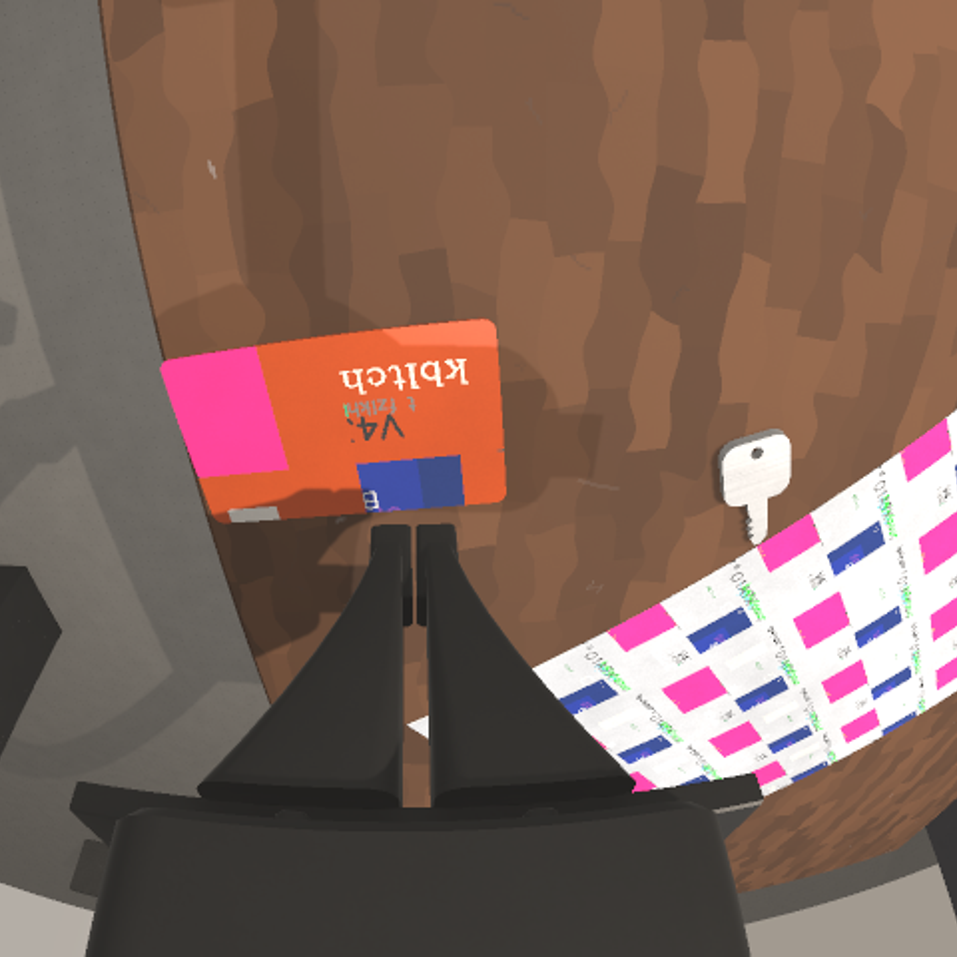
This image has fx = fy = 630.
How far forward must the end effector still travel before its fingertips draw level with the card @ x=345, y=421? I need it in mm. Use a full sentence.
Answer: The remaining forward travel before the fingers are even with the card @ x=345, y=421 is 30 mm.
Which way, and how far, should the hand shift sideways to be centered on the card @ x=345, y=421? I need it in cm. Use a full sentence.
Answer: Compared with the fingertips, the card @ x=345, y=421 sits off to the side by 1.7 cm to the left.
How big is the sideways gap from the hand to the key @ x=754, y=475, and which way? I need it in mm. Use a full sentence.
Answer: The arm's lateral step to align the jaws with the key @ x=754, y=475 is 99 mm to the right.
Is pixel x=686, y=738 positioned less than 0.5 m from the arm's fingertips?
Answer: Yes
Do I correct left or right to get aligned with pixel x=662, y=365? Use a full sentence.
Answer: To bring the tool in line with pixel x=662, y=365, nudge it right.
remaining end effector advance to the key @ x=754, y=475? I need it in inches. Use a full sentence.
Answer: Looking down the gripper's axis, the fingertips are behind the key @ x=754, y=475 by 0.9 in.
